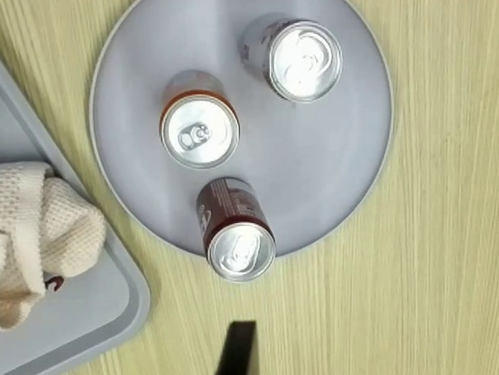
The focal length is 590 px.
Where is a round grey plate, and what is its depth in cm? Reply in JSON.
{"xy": [340, 205], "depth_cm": 58.1}
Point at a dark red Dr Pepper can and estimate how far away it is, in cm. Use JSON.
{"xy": [233, 209], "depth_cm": 47.5}
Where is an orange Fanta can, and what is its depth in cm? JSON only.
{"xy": [200, 129], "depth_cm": 41.9}
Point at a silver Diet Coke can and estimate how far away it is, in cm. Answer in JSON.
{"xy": [301, 61], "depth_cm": 41.3}
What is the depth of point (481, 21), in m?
0.537
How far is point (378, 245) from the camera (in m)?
0.620
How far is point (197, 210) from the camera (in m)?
0.535
